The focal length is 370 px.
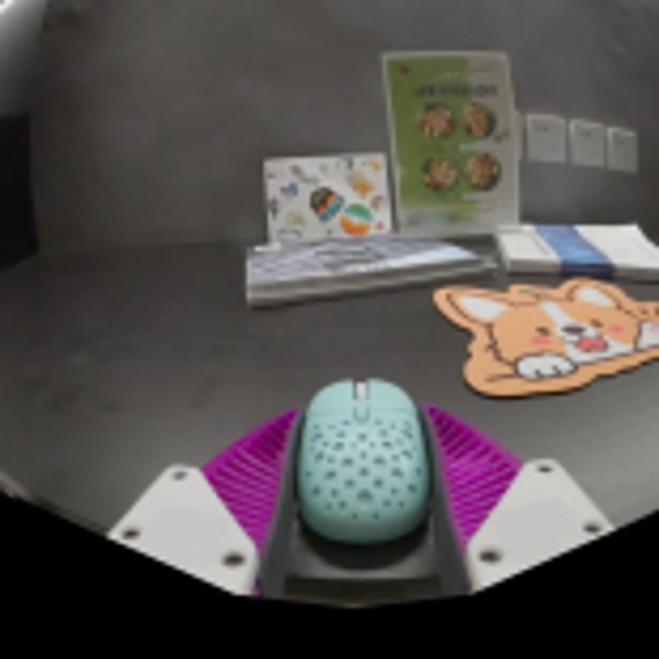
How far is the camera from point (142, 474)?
0.572 ft

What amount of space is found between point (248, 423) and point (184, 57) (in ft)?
2.306

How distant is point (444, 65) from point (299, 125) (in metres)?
0.277

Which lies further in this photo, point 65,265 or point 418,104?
point 65,265

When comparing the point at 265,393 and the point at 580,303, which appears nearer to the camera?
the point at 265,393

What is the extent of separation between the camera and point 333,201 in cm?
60.6

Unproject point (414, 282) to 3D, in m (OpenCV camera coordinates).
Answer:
(0.096, -0.052, 0.413)

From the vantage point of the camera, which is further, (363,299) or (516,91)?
(516,91)

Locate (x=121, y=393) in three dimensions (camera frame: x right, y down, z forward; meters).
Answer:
(-0.155, 0.053, 0.243)

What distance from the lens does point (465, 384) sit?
23.8 centimetres

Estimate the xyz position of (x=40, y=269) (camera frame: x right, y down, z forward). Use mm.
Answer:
(-633, -95, 612)

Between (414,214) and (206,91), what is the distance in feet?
1.511

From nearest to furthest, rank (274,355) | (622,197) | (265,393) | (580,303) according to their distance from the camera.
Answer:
(265,393) < (274,355) < (580,303) < (622,197)

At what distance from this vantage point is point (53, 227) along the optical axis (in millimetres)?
730

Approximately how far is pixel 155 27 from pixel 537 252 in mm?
838

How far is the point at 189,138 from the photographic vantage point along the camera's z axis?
0.616m

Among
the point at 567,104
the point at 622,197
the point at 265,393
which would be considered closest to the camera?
the point at 265,393

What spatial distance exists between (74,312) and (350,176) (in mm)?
489

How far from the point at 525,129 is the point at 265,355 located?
61.5 cm

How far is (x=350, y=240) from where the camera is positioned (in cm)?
58.8

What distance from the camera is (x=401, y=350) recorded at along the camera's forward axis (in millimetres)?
287

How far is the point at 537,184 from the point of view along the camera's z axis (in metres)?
0.590

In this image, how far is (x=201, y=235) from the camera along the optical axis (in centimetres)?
70.0
